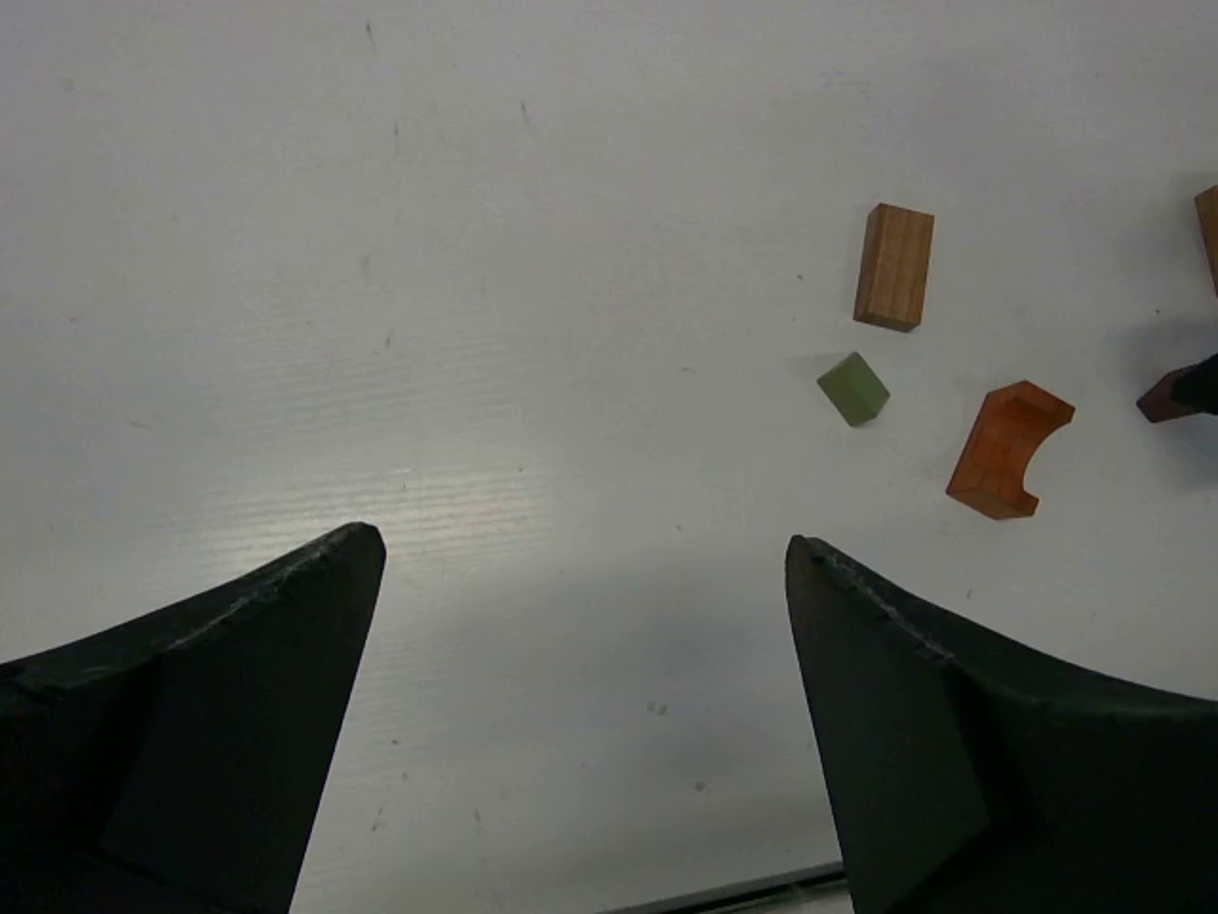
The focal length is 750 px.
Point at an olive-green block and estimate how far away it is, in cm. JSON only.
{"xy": [851, 385], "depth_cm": 36.5}
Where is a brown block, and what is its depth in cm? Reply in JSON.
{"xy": [895, 267], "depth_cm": 37.1}
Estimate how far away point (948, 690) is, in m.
0.078
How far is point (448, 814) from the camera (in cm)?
32.5
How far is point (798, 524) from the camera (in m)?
0.361
